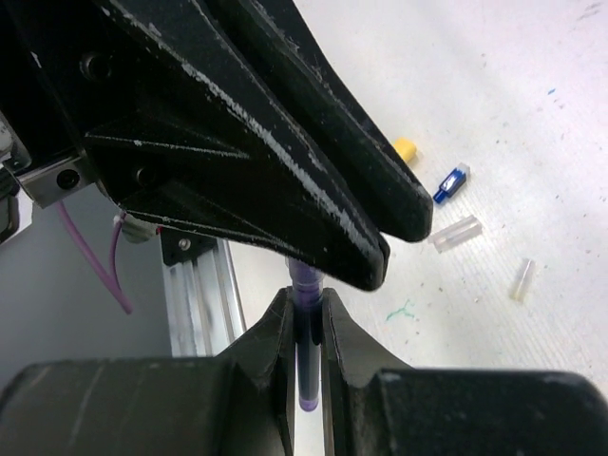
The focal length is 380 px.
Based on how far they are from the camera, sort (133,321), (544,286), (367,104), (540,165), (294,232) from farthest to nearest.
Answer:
(133,321) → (367,104) → (540,165) → (544,286) → (294,232)

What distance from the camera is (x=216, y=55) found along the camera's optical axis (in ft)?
0.22

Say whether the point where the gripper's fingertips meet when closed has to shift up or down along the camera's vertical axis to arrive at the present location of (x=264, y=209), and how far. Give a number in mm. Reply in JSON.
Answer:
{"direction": "up", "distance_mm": 23}

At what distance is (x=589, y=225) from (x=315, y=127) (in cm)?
29.4

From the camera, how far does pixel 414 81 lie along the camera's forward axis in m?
0.39

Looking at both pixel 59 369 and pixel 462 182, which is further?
pixel 462 182

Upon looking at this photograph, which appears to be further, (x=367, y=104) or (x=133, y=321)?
(x=133, y=321)

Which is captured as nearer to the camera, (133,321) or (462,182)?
(462,182)

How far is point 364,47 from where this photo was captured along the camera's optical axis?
1.427 ft

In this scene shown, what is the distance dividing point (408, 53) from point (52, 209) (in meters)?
0.55

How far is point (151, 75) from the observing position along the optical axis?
7.5 centimetres

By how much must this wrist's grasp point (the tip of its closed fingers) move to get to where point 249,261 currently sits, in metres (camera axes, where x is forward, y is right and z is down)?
(0.250, -0.065, 0.012)

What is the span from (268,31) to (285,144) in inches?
1.05

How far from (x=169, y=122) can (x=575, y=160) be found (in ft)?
1.10

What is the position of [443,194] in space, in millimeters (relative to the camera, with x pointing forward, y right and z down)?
(330, 116, -35)

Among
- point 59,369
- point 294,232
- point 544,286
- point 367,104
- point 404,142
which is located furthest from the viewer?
point 367,104

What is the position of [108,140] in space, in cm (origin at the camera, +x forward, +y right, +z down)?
(8.6, -4.7, -2.2)

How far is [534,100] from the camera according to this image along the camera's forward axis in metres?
0.33

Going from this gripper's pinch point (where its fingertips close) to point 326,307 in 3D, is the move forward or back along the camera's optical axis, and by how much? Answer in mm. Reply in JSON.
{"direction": "back", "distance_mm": 34}

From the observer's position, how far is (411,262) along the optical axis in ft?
1.08

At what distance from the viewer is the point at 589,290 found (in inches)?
10.67

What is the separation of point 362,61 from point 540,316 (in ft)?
1.06

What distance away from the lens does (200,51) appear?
6.6 cm

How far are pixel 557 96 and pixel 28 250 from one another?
2.301 feet

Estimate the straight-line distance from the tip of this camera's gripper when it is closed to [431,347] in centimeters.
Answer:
19.5

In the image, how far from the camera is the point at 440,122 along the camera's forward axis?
0.36 metres

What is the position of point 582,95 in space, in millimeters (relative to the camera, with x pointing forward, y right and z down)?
(318, 234, -119)
